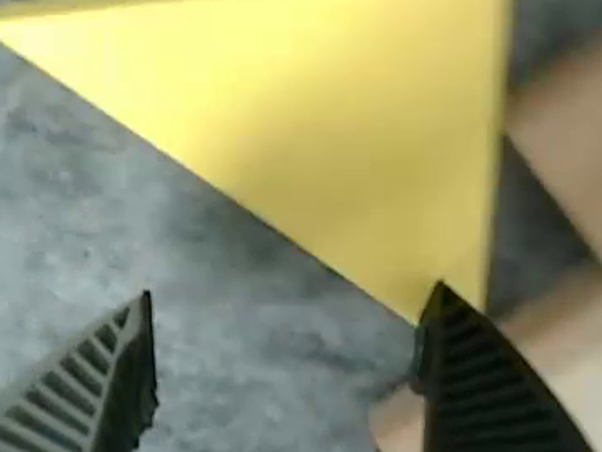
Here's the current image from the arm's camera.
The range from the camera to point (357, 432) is 7in.
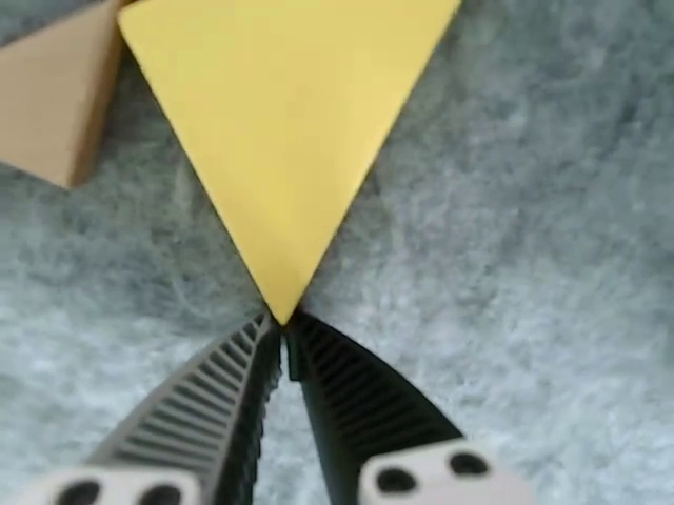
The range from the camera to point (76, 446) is 5in.
